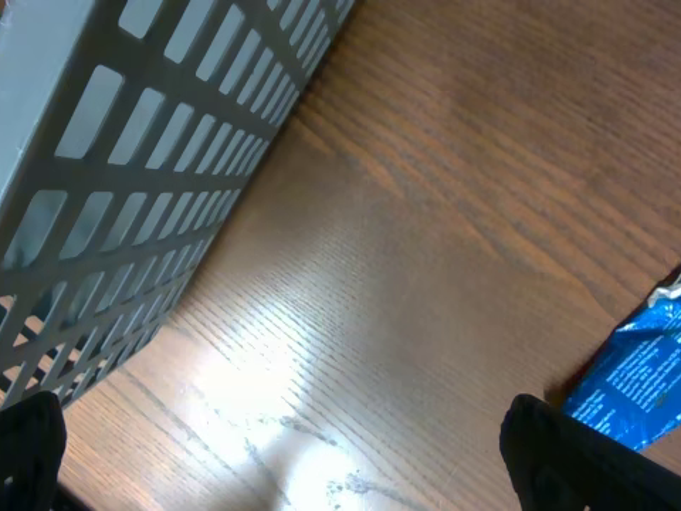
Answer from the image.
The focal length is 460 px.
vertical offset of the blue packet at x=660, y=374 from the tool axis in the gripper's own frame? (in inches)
The gripper should go 4.4 in down.
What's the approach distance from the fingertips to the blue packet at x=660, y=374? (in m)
Around 0.146 m forward.
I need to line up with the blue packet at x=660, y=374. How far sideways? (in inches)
My estimate is 9.1 in right.
